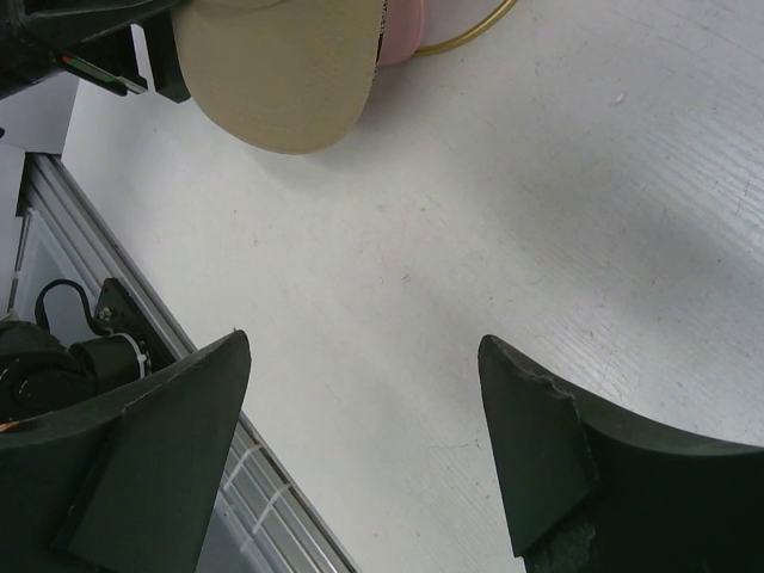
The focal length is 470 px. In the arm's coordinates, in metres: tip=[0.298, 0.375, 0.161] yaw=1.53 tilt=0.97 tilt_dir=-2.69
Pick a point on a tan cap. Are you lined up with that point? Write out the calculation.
Tan cap: at (279, 71)
Spot straight below the gripper: (512, 308)
Gap right in the picture ≈ -0.089 m
Gap up in the picture ≈ 0.119 m
Picture right, in the arm's axes = (cos(yaw), sin(yaw)) = (cos(1.53), sin(1.53)) = (0.041, 0.999)
Picture up, in the arm's axes = (-sin(yaw), cos(yaw)) = (-0.999, 0.041)
Move = gap right · picture right + gap up · picture up = -0.089 · (0.041, 0.999) + 0.119 · (-0.999, 0.041) = (-0.123, -0.084) m
Goal = tip + move = (0.298, 0.375) + (-0.123, -0.084) = (0.175, 0.291) m
Distance to move = √((-0.123)² + (-0.084)²) = 0.149 m
Lined up (within 0.02 m)? 0.149 ≥ 0.02, so no
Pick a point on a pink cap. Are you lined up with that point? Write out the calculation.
Pink cap: at (404, 29)
Spot straight below the gripper: (512, 308)
Gap right in the picture ≈ -0.057 m
Gap up in the picture ≈ 0.158 m
Picture right, in the arm's axes = (cos(yaw), sin(yaw)) = (cos(1.53), sin(1.53)) = (0.041, 0.999)
Picture up, in the arm's axes = (-sin(yaw), cos(yaw)) = (-0.999, 0.041)
Move = gap right · picture right + gap up · picture up = -0.057 · (0.041, 0.999) + 0.158 · (-0.999, 0.041) = (-0.160, -0.050) m
Goal = tip + move = (0.298, 0.375) + (-0.160, -0.050) = (0.138, 0.325) m
Distance to move = √((-0.160)² + (-0.050)²) = 0.168 m
Lined up (within 0.02 m)? 0.168 ≥ 0.02, so no
